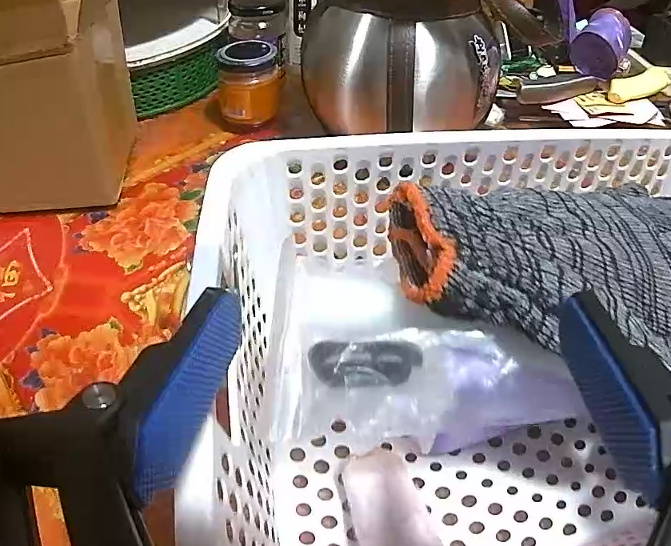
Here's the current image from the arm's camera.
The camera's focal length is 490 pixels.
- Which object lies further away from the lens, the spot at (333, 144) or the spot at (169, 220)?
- Seen from the camera, of the spot at (333, 144) and the spot at (169, 220) the further one is the spot at (169, 220).
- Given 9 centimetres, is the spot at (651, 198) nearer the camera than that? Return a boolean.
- false
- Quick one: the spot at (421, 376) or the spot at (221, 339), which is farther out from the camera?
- Between the spot at (221, 339) and the spot at (421, 376), the object deeper in the scene is the spot at (421, 376).
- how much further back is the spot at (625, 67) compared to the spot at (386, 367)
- Along the optical axis, the spot at (625, 67) lies beyond the spot at (386, 367) by 35.5 centimetres.
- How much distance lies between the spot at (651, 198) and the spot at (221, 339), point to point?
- The Euclidean distance from the spot at (651, 198) to the spot at (221, 339) measures 20.9 centimetres.
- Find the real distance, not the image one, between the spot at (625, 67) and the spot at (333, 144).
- Measured point to point, the spot at (625, 67) and the spot at (333, 144) are 51.6 centimetres apart.
